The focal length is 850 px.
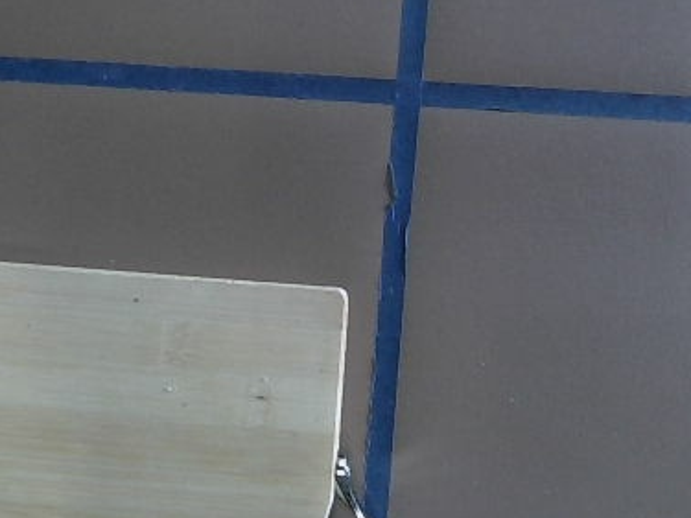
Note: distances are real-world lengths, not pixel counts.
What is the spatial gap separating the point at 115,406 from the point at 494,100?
7.58 inches

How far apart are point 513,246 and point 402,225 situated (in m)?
0.04

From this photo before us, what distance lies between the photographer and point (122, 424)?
335 mm

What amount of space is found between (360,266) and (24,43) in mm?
167

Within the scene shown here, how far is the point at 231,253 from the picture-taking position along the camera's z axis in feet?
1.13

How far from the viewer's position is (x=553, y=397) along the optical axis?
0.34 m

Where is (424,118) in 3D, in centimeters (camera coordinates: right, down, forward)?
(3.2, -5.6, 34.1)

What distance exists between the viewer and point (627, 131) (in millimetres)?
336

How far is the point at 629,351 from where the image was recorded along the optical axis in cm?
33.6

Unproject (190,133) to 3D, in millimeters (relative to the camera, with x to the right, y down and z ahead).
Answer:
(-63, -51, 347)

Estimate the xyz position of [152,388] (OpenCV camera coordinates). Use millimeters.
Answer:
(-75, 50, 334)

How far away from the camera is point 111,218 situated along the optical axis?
1.146ft

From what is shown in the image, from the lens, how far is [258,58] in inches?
13.60

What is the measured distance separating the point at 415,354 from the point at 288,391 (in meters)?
0.05

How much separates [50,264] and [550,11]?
0.743 feet

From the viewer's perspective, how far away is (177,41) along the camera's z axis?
34.8cm

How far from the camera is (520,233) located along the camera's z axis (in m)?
0.34

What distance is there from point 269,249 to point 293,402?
6.2 centimetres
